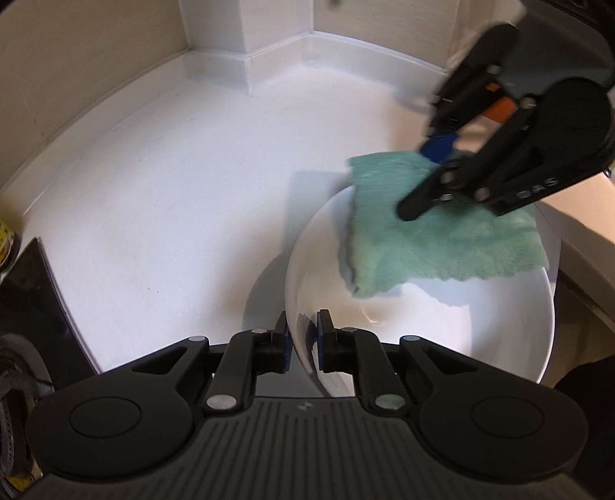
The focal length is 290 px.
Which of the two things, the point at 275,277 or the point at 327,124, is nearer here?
the point at 275,277

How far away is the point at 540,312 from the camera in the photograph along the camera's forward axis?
13.9cm

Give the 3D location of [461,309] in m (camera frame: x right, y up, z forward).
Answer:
(0.116, -0.041, 0.192)

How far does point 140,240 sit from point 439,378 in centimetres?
27.1

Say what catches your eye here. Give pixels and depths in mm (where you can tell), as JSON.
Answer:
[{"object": "white bowl", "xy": [423, 327], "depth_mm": 198}, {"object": "white upstand", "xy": [307, 50], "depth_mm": 387}, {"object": "black hob", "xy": [34, 292]}, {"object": "folded green cloth", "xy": [441, 246], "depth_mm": 189}, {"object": "white counter", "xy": [173, 192], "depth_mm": 273}]

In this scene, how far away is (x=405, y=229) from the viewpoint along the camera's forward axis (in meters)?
0.190

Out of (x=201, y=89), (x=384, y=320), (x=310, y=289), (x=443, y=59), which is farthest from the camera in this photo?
(x=201, y=89)

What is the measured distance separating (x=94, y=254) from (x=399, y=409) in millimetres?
305

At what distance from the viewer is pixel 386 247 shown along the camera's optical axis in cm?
19.2

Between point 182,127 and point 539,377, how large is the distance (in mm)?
446

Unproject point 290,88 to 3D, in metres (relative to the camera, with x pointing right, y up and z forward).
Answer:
(-0.025, 0.244, 0.368)

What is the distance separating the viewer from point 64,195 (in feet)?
0.924

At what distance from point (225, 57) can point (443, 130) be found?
0.366 m

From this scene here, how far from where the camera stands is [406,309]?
0.207 metres

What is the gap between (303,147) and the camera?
301mm

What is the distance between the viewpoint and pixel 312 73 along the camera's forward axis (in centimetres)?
39.5

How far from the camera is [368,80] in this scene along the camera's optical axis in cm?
38.7
